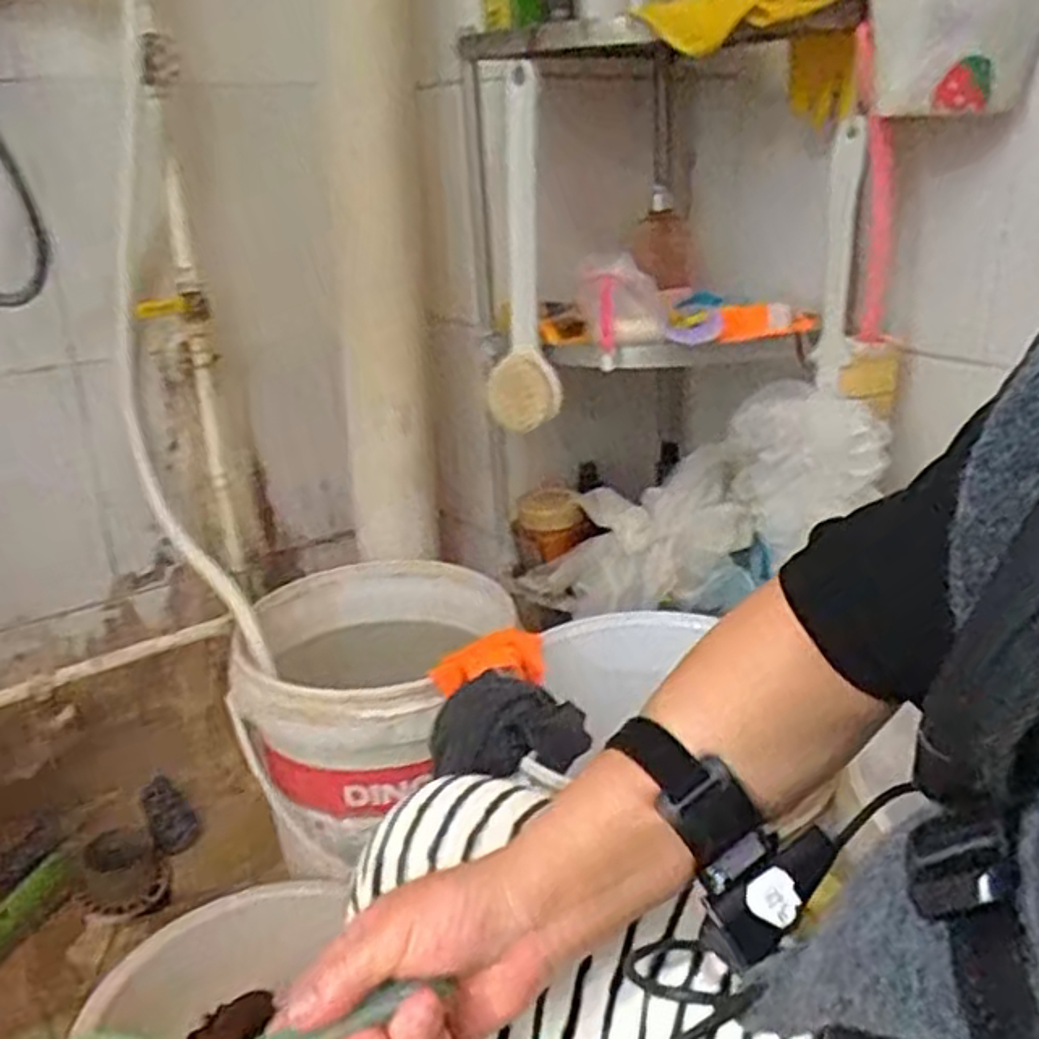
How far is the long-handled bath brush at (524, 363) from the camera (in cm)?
99.7
